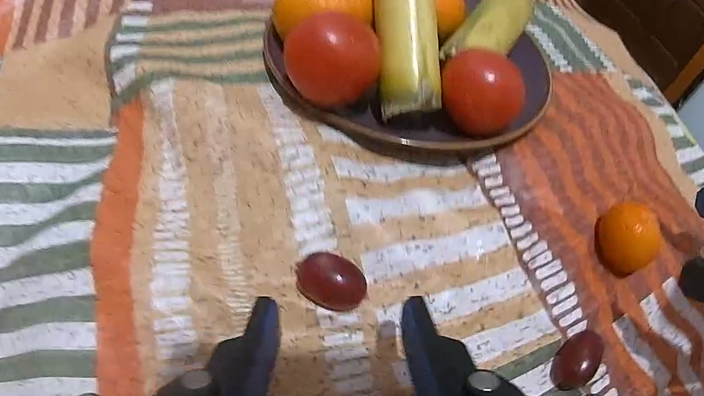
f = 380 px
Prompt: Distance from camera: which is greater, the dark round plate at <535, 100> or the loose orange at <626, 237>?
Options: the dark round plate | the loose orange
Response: the dark round plate

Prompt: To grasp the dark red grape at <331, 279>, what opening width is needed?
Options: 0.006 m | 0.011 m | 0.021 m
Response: 0.021 m

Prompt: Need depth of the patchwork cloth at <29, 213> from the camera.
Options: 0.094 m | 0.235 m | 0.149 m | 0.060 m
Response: 0.149 m

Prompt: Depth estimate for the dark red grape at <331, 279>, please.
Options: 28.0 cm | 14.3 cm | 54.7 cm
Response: 14.3 cm

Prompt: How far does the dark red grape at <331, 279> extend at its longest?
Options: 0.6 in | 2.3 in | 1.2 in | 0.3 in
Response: 1.2 in

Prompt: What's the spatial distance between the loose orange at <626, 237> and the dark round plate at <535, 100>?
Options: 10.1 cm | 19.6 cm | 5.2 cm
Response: 10.1 cm

